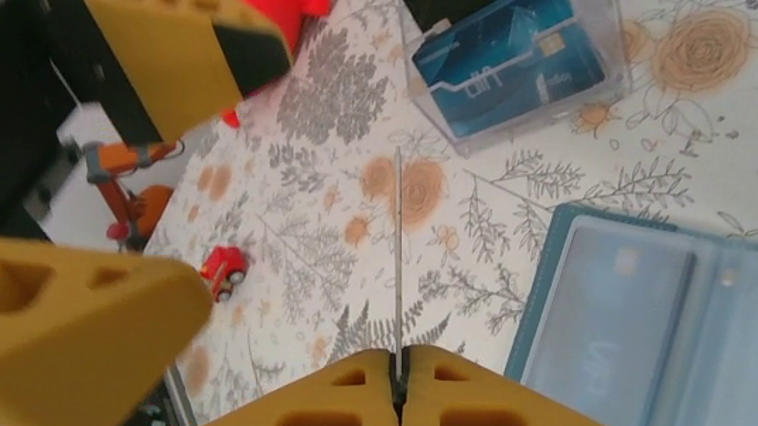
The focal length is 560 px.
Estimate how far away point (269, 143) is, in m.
0.512
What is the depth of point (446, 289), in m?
0.306
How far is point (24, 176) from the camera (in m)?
0.168
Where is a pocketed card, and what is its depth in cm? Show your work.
Location: (620, 282)
Endpoints: (545, 308), (668, 347)
Apparent size = √((668 - 545)² + (347 - 308)²) = 129 px
Real size ≈ 5.3 cm
Depth = focal length × real size / apparent size = 560 × 5.3 / 129 = 23.0 cm
